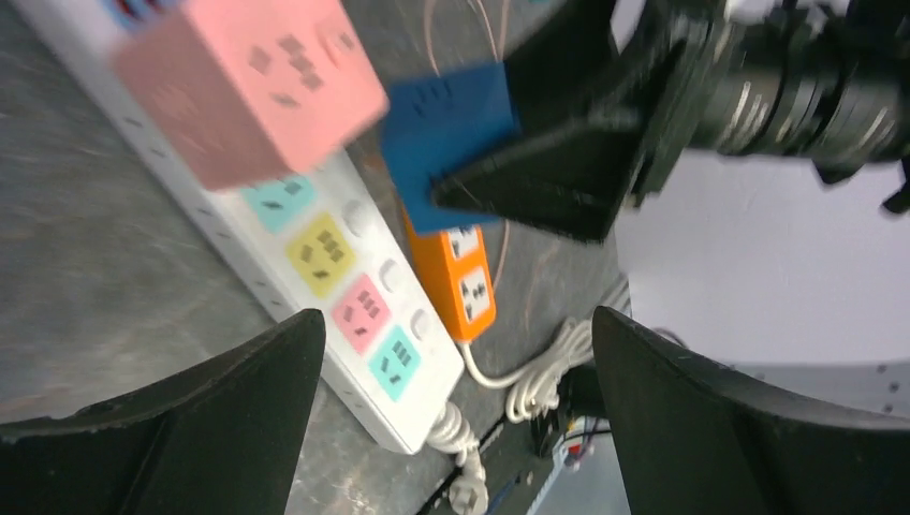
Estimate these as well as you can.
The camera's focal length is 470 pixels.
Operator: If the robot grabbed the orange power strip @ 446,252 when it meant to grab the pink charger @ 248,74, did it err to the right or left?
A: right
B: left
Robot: A: right
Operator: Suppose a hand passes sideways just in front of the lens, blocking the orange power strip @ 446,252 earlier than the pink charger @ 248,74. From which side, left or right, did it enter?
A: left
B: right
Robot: B: right
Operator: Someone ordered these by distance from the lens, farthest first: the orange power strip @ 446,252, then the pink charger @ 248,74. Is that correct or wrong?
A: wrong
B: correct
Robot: B: correct
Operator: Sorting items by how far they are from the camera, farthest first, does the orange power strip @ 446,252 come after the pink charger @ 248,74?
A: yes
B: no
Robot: B: no
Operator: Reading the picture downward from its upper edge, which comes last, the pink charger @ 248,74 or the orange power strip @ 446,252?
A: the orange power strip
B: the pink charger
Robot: A: the orange power strip
